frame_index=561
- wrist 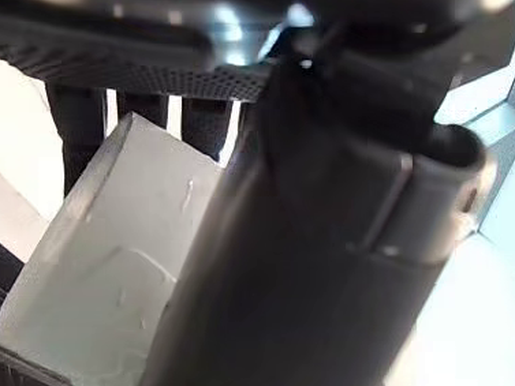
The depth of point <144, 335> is 0.10 m.
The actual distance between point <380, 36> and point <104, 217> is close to 0.07 m.
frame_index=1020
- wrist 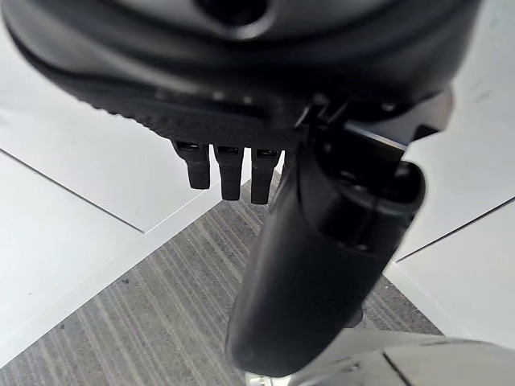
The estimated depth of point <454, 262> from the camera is 0.36 m.
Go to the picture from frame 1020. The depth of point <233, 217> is 0.74 m.
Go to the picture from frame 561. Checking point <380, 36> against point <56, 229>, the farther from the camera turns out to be point <56, 229>.
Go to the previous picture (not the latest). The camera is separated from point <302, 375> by 0.07 m.
